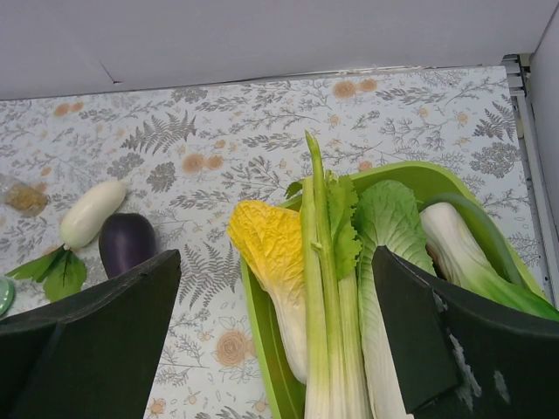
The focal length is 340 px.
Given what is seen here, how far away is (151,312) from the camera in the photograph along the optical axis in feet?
0.380

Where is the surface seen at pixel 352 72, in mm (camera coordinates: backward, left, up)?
(-607, -129, 251)

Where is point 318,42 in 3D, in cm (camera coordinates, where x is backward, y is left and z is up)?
(-57.8, -6.5, 29.0)

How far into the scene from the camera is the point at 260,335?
0.367 meters

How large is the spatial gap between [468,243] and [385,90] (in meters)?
0.323

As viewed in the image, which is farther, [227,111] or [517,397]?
[227,111]

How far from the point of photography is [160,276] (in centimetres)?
12.4

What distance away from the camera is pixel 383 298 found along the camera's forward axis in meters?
0.136

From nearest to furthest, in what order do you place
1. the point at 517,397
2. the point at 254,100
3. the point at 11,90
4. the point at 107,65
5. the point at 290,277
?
the point at 517,397 → the point at 290,277 → the point at 254,100 → the point at 107,65 → the point at 11,90

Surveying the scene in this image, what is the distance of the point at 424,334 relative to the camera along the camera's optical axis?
0.099 m

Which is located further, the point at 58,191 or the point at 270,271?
the point at 58,191

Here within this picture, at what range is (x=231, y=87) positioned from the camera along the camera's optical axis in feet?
2.147

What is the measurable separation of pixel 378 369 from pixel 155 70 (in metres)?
0.670

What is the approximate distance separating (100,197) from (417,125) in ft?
1.683

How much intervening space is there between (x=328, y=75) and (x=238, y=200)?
0.935ft

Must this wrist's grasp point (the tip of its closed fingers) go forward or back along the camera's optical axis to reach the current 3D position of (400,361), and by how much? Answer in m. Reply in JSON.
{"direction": "back", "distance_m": 0.032}

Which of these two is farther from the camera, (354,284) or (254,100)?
(254,100)

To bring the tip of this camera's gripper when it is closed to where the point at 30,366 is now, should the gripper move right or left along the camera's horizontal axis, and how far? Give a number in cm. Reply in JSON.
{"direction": "left", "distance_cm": 4.3}

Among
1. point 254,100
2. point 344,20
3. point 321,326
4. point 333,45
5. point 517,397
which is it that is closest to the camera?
point 517,397

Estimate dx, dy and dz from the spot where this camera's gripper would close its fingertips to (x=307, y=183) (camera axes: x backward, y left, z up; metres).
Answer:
(-0.187, -0.029, 0.048)

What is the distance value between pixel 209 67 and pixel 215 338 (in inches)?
19.43

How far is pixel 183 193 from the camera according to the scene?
0.571 meters

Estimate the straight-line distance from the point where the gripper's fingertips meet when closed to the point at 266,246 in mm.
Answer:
197

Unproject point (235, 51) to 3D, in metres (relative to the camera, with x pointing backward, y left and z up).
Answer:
(-0.619, 0.080, 0.293)

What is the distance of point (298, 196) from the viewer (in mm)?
383

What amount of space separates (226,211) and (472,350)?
0.481 metres

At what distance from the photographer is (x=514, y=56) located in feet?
1.797
